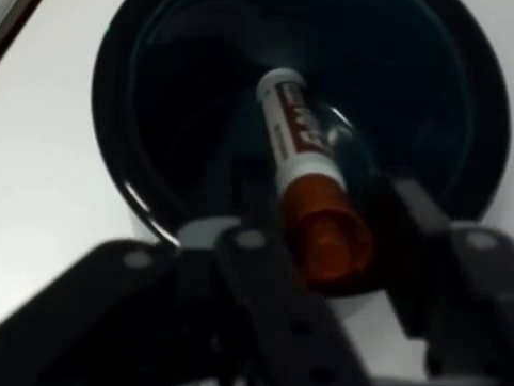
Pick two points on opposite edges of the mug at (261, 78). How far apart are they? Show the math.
Real span ≈ 10.3 cm
Opposite edges: (91, 90), (498, 62)
Span in the image = √((498 − 91)² + (90 − 62)²) = 408 px
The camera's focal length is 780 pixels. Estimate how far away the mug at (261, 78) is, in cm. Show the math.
Distance = focal length × real span ÷ span in the image = 780 × 10.3 ÷ 408 = 19.7 cm
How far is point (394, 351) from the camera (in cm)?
25.8
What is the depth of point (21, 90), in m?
0.30
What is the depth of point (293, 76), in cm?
26.3
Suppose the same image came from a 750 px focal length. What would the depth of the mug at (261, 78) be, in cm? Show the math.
Distance = focal length × real span ÷ span in the image = 750 × 10.3 ÷ 408 = 18.9 cm
